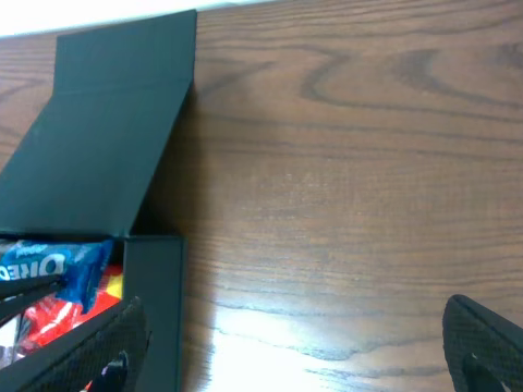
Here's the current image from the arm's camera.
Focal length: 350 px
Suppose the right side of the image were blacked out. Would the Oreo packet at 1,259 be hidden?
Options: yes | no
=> no
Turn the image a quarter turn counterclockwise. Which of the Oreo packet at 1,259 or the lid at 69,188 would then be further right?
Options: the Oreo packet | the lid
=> the Oreo packet
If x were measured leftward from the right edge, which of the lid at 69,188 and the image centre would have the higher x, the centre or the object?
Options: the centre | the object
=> the object
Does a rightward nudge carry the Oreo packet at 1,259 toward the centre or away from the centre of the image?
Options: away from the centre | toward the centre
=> toward the centre
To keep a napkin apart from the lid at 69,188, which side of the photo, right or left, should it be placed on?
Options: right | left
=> right
